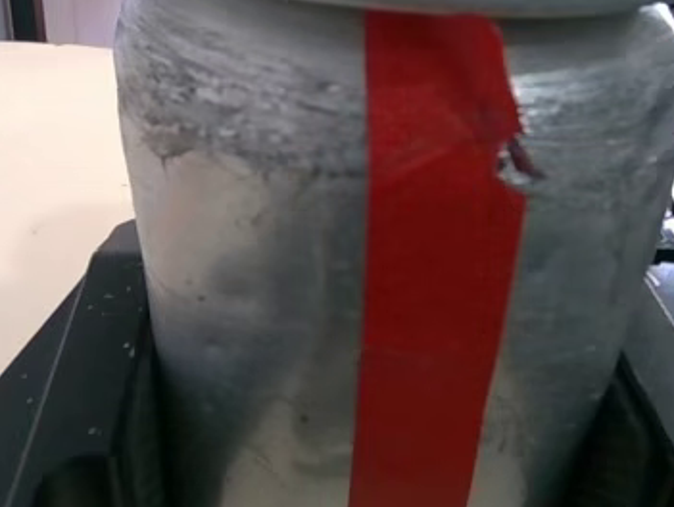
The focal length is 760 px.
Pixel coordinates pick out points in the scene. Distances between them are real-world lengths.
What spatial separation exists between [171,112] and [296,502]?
0.04 m

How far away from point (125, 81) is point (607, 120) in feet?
0.12

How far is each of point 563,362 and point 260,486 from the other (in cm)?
2.7

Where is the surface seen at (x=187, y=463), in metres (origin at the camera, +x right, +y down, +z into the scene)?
(-0.014, 0.019, 0.071)

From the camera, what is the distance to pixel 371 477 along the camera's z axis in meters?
0.06

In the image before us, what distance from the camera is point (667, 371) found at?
0.07 meters

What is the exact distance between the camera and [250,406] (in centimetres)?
6.2

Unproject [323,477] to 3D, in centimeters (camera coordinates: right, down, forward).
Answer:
(-0.1, 1.8, 6.5)

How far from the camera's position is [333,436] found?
62 mm

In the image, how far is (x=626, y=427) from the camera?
65 millimetres

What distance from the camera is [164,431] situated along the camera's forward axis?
72mm

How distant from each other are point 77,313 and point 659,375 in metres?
0.05

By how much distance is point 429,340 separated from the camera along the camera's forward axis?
58 mm

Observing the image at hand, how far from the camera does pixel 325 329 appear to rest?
0.189 feet

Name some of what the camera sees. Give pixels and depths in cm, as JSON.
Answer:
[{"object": "jar", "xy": [394, 356], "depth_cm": 5.8}]
